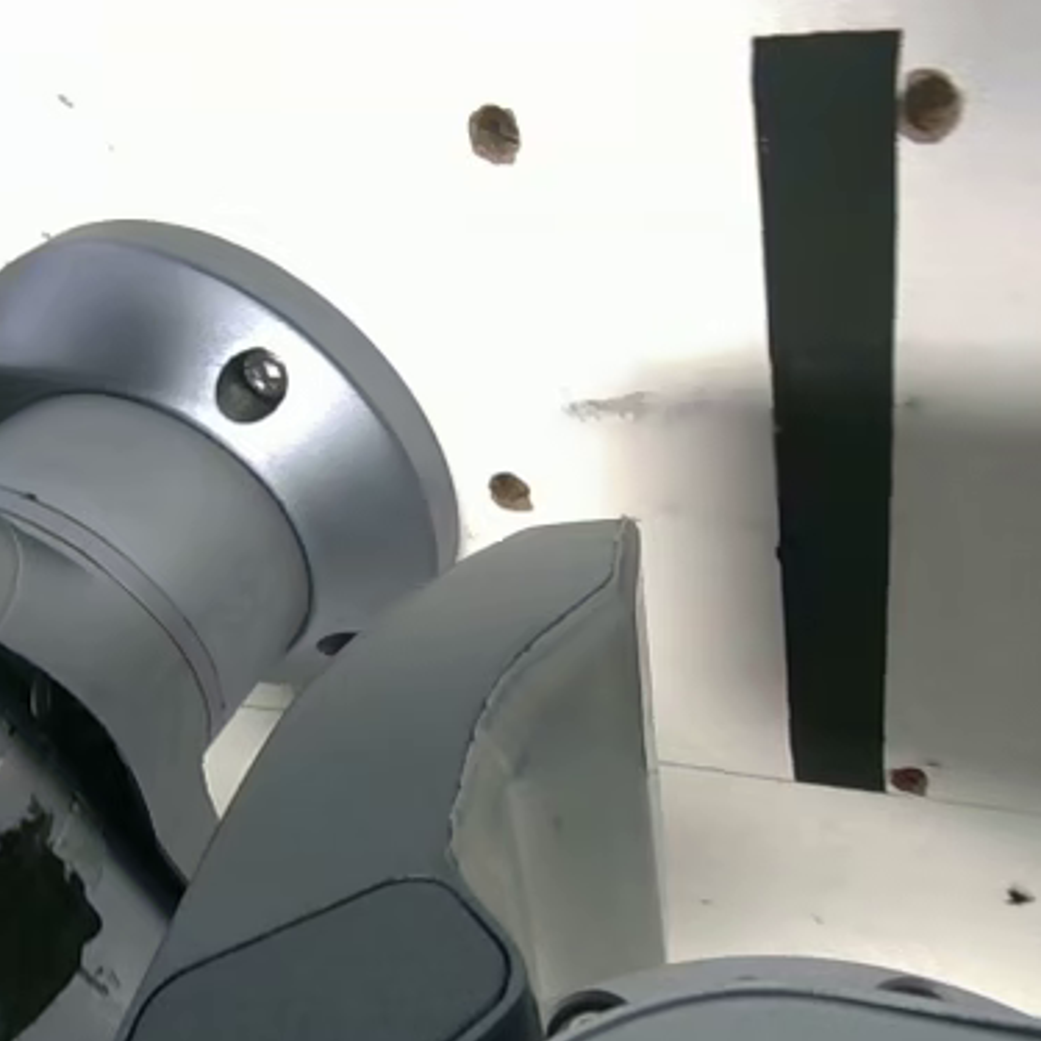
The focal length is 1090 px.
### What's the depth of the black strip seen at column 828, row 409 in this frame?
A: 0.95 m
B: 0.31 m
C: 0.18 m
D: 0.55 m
C

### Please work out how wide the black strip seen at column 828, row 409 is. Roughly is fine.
0.02 m

